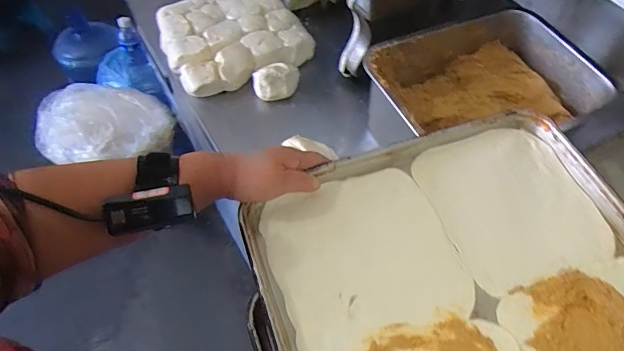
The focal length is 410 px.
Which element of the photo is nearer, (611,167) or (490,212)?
(490,212)

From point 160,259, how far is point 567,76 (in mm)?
1300

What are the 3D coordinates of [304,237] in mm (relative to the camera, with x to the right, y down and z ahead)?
(-7, 65, 433)

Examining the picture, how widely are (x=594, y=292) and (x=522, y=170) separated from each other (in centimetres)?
16.0

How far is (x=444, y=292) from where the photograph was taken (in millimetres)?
403

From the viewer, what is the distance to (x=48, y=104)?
3.824 feet

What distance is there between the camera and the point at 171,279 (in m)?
1.440

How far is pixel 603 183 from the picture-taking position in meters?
0.456

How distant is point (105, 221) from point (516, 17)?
2.362 ft

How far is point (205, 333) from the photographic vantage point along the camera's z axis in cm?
146.2

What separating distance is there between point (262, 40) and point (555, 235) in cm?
59.7

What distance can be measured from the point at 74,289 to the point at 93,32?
890 millimetres

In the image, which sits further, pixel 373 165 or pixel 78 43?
pixel 78 43

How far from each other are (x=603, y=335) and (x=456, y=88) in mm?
478

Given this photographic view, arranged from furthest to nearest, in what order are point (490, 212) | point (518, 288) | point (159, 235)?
point (159, 235) → point (490, 212) → point (518, 288)

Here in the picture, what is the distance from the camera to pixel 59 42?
1504mm

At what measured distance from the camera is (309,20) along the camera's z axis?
92.6 cm

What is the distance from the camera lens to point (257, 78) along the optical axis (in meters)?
0.759

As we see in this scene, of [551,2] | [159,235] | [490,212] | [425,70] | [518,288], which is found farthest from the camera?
[159,235]

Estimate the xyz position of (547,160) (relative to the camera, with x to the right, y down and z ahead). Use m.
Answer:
(0.294, -0.018, 0.493)

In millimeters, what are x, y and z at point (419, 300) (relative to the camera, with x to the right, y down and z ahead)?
(106, 123, 397)

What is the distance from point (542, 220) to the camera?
456 millimetres

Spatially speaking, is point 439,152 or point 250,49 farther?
point 250,49
